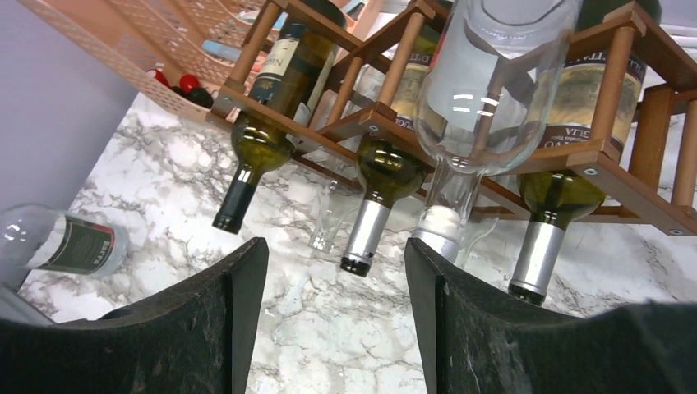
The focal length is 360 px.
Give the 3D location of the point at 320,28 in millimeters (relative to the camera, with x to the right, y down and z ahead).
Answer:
(-32, -185, 383)

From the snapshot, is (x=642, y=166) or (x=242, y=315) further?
(x=642, y=166)

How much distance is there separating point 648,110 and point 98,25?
0.704m

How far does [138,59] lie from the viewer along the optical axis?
1.978ft

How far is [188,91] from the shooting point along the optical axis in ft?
2.105

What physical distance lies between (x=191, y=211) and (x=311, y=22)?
0.372m

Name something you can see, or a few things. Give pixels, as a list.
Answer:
- clear bottle [485, 90]

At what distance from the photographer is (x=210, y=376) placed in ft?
0.285

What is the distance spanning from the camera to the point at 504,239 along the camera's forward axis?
1.453 ft

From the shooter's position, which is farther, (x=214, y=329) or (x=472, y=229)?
(x=472, y=229)

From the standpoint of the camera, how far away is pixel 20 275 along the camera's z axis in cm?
67.5

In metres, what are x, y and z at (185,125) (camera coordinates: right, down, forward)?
(-0.307, -0.138, 0.660)

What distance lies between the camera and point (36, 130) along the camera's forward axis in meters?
0.633

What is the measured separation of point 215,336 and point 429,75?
22.8 cm

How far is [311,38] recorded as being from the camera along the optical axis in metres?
0.402

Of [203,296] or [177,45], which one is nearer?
[203,296]

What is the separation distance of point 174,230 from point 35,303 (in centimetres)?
29.9

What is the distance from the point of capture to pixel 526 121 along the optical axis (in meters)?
0.235
